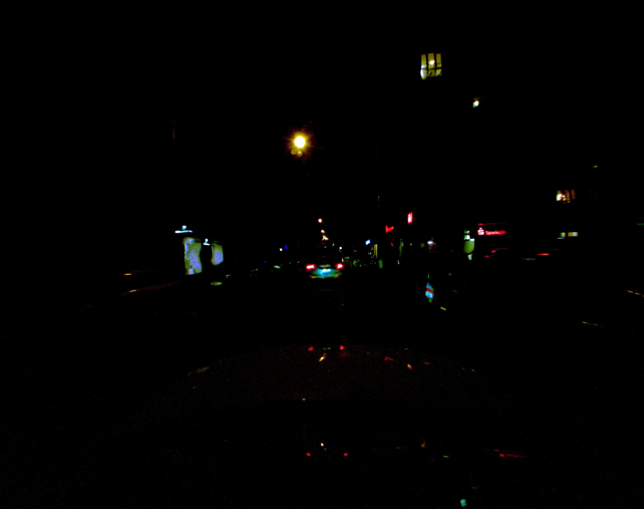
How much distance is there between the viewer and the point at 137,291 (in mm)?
5691

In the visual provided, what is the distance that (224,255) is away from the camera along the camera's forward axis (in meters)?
21.3

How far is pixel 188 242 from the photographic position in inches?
681

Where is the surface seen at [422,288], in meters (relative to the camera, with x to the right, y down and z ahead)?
(2.11, 0.76, 5.28)

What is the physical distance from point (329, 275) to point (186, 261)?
1152 centimetres

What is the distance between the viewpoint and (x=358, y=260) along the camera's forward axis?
86.4 ft

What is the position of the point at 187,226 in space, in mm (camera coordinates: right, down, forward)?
(-8303, -1578, 14417)

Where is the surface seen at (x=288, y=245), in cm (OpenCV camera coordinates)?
(-882, -181, 5545)

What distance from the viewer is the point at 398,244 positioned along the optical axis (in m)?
30.3

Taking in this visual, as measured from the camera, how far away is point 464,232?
82.2 feet

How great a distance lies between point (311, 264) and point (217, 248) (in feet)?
41.8

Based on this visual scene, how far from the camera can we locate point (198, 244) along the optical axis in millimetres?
17391

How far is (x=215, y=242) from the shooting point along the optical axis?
2074 centimetres

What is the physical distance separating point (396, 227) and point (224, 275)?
1782 centimetres

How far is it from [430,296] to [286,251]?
157 feet

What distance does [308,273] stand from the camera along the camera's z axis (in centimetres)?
1180

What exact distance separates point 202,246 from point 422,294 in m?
16.7
